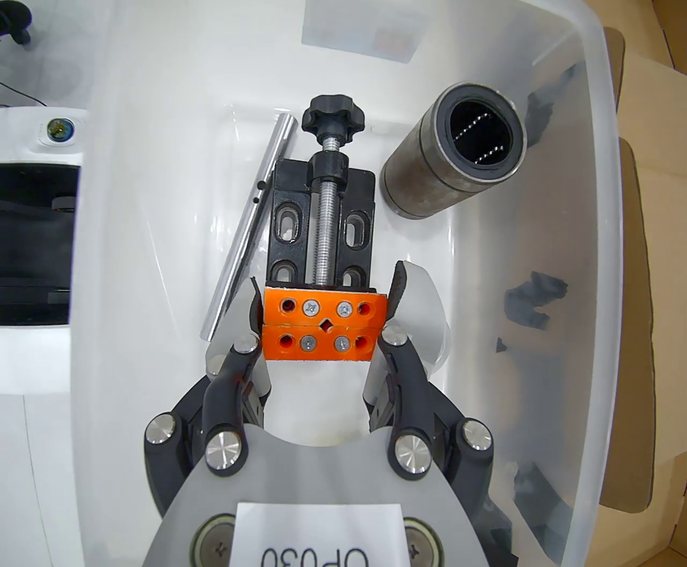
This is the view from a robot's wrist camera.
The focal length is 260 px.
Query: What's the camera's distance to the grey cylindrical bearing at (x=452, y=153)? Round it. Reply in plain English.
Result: The estimated depth of the grey cylindrical bearing at (x=452, y=153) from the camera is 5 inches.
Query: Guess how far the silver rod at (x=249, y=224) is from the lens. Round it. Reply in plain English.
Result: From the viewpoint of this photo, the silver rod at (x=249, y=224) is 7 inches away.
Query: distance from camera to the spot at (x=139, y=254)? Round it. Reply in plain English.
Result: The spot at (x=139, y=254) is at a depth of 7 inches.
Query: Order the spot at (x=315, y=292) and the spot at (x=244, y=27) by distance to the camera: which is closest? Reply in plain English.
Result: Between the spot at (x=244, y=27) and the spot at (x=315, y=292), the nearer to the camera turns out to be the spot at (x=315, y=292).
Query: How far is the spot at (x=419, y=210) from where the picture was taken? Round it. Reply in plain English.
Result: The depth of the spot at (x=419, y=210) is 7 inches.
